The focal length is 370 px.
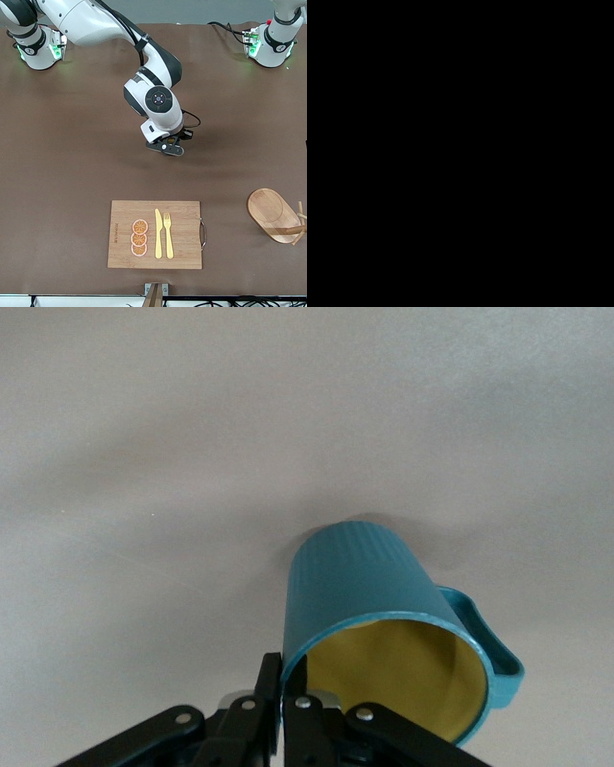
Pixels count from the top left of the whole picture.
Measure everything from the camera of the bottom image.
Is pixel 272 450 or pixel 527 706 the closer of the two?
pixel 272 450

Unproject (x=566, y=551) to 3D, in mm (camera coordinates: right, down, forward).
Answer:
(154, 8, 220)

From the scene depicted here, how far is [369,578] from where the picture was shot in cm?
15.0

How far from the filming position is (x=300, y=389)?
8.38 inches

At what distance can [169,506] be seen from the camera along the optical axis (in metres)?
0.246

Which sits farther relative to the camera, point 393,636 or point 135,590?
point 135,590

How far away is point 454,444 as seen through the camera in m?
0.210

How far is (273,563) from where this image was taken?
24.8 cm

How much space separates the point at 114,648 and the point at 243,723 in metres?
0.229

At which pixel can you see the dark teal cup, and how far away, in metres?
[362, 585], 0.145 metres

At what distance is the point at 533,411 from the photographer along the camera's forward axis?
200 millimetres

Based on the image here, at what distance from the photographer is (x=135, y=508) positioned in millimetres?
250

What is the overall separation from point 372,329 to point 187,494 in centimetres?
14.8

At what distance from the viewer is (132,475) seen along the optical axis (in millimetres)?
244

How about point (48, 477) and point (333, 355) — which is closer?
point (333, 355)

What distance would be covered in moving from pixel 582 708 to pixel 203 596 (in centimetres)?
27.1

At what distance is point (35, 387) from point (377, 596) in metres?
0.252

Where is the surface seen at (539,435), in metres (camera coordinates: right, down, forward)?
(0.127, -0.057, 0.203)
